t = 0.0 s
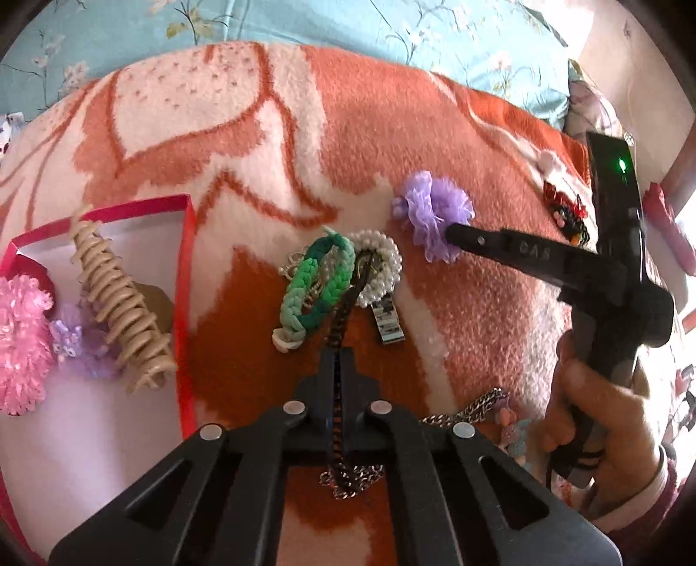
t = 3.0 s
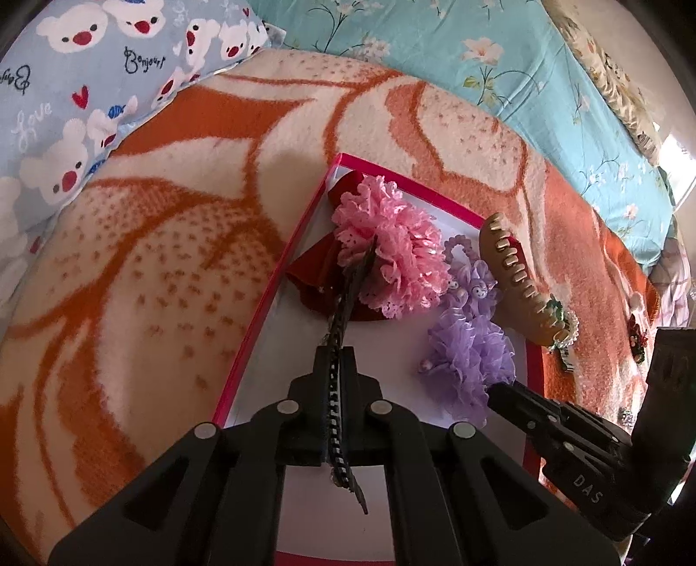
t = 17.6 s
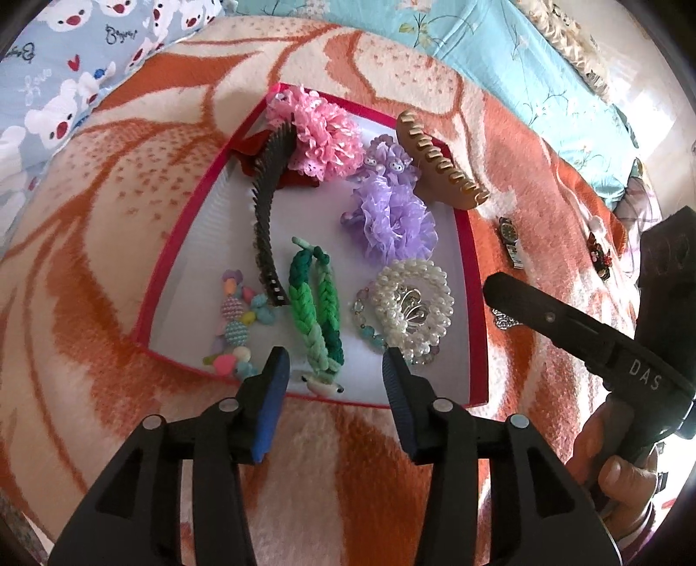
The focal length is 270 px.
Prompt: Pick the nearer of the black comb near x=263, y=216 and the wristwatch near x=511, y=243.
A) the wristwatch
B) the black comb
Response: B)

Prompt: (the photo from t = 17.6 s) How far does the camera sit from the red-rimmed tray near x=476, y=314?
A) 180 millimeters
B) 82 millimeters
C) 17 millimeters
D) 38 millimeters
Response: A)

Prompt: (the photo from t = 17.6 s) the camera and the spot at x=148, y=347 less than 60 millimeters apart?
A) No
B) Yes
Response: A)

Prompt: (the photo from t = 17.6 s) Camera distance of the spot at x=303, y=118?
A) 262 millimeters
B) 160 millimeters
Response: B)

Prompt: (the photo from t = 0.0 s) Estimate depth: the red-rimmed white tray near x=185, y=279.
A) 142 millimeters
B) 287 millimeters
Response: A)

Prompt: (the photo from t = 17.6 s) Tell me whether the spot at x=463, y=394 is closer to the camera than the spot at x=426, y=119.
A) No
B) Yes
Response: B)

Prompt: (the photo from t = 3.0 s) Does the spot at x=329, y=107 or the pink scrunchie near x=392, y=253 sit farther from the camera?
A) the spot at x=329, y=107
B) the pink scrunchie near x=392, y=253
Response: A)

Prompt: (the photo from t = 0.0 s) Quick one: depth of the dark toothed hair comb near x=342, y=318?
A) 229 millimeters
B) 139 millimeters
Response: B)

